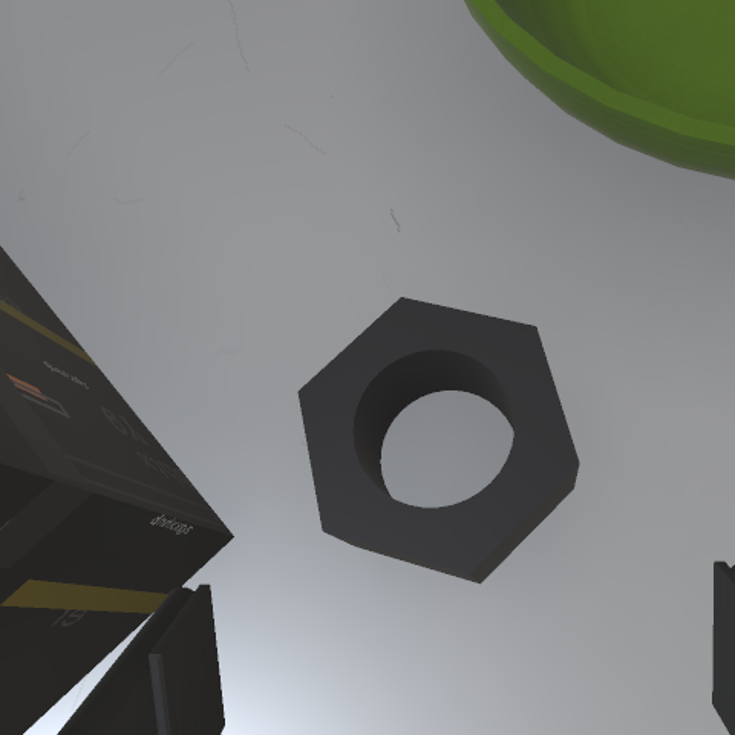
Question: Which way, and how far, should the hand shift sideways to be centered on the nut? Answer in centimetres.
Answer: 0.8 cm to the left

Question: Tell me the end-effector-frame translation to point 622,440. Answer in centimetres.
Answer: 2.8 cm to the right, then 1.8 cm up, then 3.4 cm forward

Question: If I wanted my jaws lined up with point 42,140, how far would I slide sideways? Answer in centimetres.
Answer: 9.4 cm to the left

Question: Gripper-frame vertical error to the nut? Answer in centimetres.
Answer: 3.1 cm up

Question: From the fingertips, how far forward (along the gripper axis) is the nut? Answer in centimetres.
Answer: 3.1 cm

